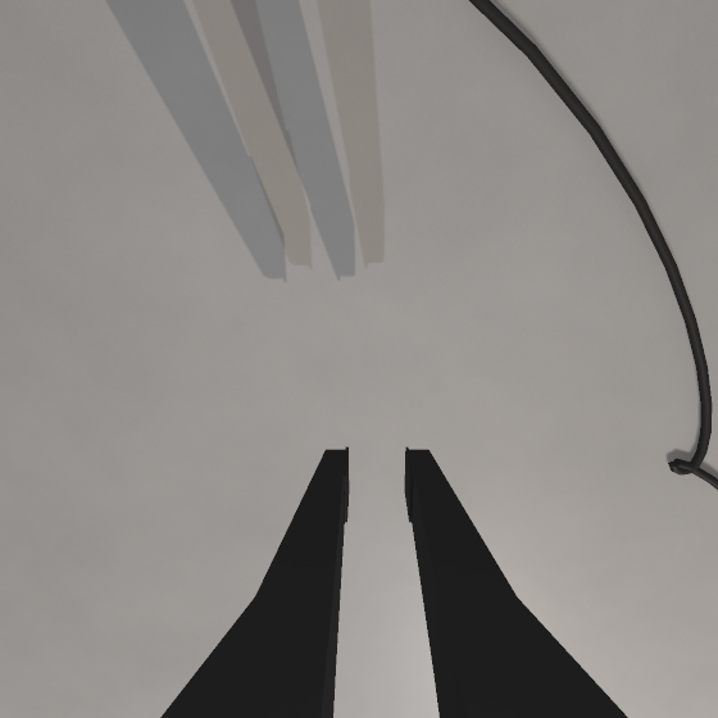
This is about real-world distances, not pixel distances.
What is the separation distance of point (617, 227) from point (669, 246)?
21 mm

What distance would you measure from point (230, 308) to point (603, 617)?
0.723 ft

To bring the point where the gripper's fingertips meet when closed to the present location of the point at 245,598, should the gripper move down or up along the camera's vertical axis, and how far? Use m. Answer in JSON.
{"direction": "down", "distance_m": 0.076}

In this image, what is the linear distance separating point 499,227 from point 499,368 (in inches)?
2.07

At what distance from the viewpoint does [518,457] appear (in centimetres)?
18.4

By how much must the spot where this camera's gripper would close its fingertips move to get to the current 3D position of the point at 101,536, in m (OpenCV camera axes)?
(-0.118, 0.044, 0.057)

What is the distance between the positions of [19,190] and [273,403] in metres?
0.11

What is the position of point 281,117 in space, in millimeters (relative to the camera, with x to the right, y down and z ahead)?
(-25, -79, 145)

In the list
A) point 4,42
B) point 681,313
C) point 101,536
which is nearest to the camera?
point 4,42

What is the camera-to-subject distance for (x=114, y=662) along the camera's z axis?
0.717ft

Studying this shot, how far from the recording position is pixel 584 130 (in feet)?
0.48

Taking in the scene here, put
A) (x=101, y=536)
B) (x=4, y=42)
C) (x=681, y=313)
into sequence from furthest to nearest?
(x=101, y=536)
(x=681, y=313)
(x=4, y=42)

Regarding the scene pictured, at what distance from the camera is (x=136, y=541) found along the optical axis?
19.7 cm

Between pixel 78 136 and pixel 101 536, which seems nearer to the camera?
pixel 78 136

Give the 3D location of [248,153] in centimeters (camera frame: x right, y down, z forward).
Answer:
(-3.7, -6.9, 14.9)

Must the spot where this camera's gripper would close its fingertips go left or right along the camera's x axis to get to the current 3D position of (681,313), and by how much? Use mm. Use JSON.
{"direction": "right", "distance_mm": 114}

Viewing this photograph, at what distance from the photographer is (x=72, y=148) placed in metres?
0.15

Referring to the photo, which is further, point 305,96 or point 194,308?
point 194,308

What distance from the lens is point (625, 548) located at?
0.20 meters

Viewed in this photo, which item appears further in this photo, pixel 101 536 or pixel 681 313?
pixel 101 536

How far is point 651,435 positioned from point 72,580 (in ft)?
0.85

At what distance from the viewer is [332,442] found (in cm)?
18.2

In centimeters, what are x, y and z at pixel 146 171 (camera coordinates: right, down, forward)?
(-7.1, -6.3, 15.0)

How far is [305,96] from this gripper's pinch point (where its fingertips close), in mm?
121

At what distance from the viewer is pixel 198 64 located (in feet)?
0.46

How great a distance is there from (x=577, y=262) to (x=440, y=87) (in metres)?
0.08

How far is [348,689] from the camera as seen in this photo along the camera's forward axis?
0.737ft
